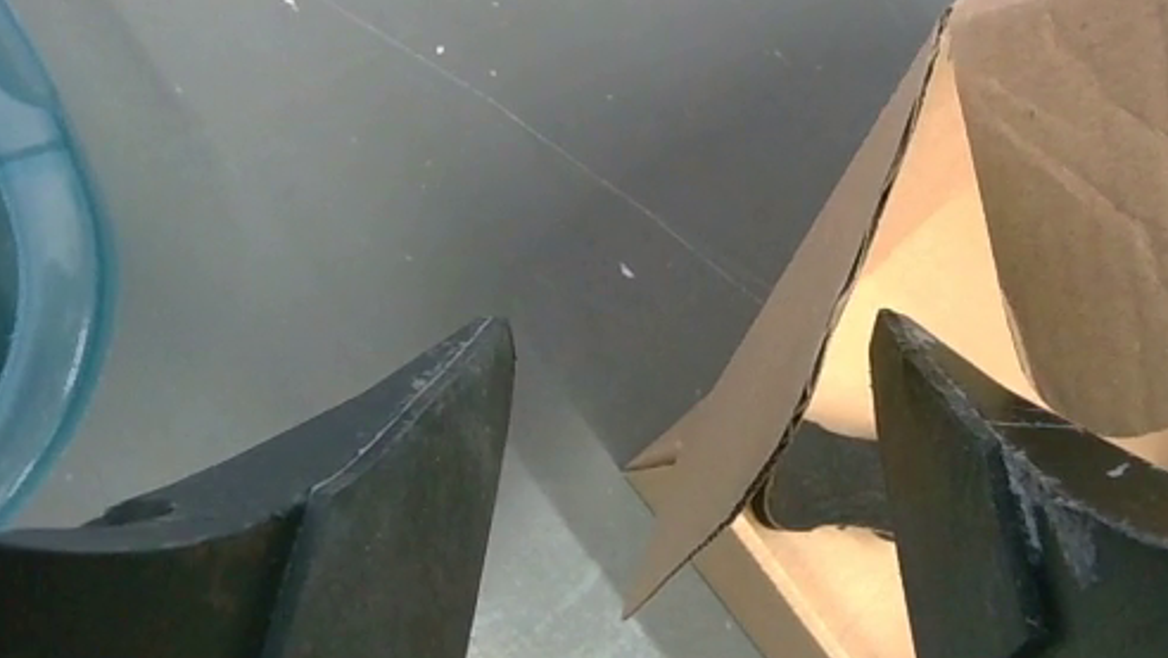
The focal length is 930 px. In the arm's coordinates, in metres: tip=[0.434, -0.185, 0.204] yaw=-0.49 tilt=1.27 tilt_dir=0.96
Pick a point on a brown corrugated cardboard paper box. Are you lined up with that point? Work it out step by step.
Brown corrugated cardboard paper box: at (1140, 172)
Going straight down, the gripper lands at: (501, 466)
Error right in the picture ≈ 0.027 m
Error up in the picture ≈ 0.004 m
Picture right, in the arm's axes = (cos(yaw), sin(yaw)) = (cos(-0.49), sin(-0.49)) = (0.882, -0.471)
Picture up, in the arm's axes = (-sin(yaw), cos(yaw)) = (0.471, 0.882)
Move = error right × picture right + error up × picture up = 0.027 × (0.882, -0.471) + 0.004 × (0.471, 0.882) = (0.026, -0.009) m
Target = tip + move = (0.434, -0.185) + (0.026, -0.009) = (0.460, -0.194) m
Length of the move = √(0.026² + (-0.009)²) = 0.028 m
Lined up (within 0.02 m)? 0.028 ≥ 0.02, so no
